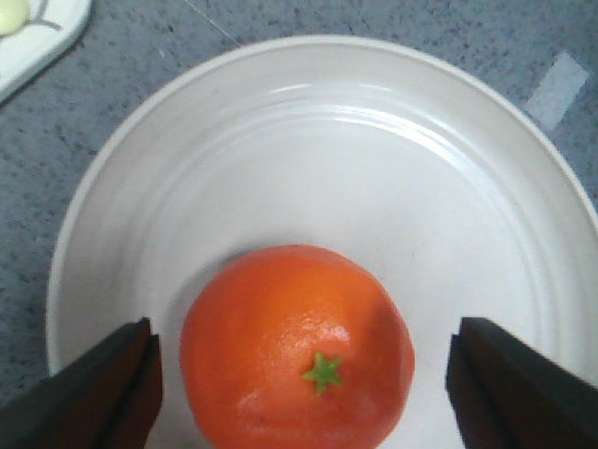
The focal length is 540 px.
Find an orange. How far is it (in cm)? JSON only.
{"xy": [299, 358], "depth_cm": 14.0}
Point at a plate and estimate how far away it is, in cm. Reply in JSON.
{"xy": [360, 148], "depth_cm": 21.9}
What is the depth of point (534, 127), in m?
0.21
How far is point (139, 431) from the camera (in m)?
0.10
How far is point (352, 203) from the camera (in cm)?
21.6
